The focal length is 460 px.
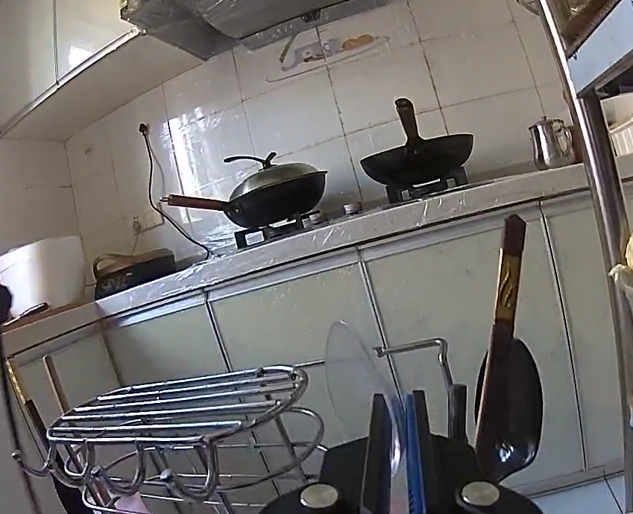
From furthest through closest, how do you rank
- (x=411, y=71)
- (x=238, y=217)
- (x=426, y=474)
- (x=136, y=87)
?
(x=136, y=87) → (x=411, y=71) → (x=238, y=217) → (x=426, y=474)

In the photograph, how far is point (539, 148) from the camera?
1.114m

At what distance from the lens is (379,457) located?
93 mm

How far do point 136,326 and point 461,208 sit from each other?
2.841 ft

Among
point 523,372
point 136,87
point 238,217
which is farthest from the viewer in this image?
point 136,87

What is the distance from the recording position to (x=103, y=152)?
5.855ft

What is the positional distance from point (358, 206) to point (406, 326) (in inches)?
23.70

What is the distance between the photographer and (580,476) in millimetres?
878

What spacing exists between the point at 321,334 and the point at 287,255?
0.188m

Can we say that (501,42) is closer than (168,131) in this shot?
Yes

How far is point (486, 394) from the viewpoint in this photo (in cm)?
13.1

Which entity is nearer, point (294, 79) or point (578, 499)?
point (578, 499)

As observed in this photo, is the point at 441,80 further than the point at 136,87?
No

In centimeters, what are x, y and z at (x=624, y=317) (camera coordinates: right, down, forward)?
(33.2, 6.3, 41.4)

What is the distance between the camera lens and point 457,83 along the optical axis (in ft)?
4.512

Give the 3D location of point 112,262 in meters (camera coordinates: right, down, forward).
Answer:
(-0.656, 0.007, 1.371)

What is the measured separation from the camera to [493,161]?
1369mm

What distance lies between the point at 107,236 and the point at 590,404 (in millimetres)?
1827

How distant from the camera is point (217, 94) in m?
1.612

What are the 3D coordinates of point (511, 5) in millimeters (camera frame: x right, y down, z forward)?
(610, -871, 1285)

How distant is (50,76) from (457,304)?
60.47 inches

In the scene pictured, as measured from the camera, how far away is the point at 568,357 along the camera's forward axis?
0.858 meters

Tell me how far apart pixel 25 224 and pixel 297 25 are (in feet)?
4.142
